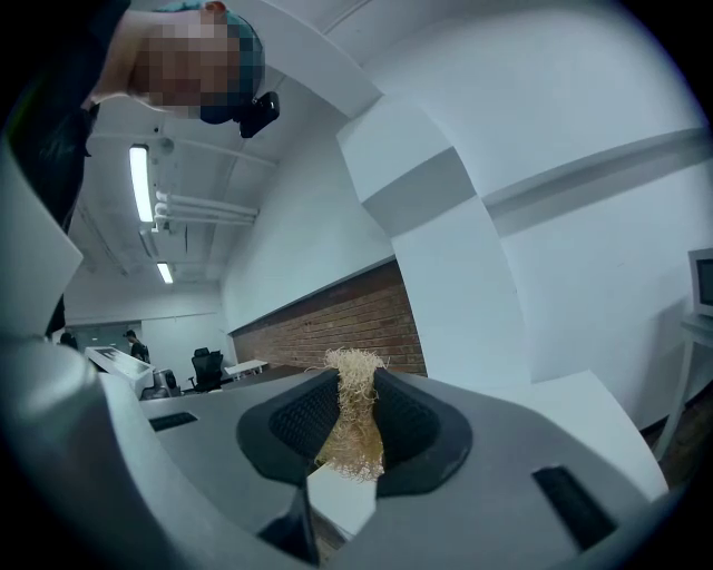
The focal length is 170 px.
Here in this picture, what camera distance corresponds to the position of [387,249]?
830mm

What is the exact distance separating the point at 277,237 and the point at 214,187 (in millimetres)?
1438

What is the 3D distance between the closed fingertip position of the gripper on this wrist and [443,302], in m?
0.61

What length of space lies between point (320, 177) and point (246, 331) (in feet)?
10.44

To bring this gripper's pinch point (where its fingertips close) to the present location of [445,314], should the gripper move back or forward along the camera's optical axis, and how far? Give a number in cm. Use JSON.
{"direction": "forward", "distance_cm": 50.4}

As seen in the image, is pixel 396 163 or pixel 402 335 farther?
pixel 402 335

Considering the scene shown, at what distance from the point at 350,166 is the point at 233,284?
11.131 ft

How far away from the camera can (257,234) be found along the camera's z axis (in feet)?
6.46

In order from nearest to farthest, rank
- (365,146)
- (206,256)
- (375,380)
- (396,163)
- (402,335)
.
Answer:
(375,380) → (396,163) → (365,146) → (402,335) → (206,256)

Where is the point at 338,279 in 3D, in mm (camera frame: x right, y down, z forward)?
(-132, -39, 1058)

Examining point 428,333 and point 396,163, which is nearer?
point 396,163

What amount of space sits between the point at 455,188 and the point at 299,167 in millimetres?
1453

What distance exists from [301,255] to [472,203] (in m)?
1.19

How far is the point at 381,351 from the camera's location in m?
1.04

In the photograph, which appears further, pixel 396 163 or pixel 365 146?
pixel 365 146

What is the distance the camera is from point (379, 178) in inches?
23.17

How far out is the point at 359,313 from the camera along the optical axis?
1.14 meters

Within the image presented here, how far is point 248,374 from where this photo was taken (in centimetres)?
207.9

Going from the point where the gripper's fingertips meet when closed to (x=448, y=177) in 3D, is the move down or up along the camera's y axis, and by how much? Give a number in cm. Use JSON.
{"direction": "up", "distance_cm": 43.6}

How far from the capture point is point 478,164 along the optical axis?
0.50 meters

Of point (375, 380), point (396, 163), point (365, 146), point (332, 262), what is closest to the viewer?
point (375, 380)

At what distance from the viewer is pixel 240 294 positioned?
259.7cm

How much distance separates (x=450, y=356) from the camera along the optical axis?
1.951 ft

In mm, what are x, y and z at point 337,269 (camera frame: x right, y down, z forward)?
(-140, -103, 1060)

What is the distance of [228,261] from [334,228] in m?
3.48

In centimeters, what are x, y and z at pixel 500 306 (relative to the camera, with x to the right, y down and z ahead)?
(49.3, 7.2, 47.9)

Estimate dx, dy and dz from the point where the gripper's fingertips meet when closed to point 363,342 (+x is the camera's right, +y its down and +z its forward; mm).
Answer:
(40, 338, 1022)
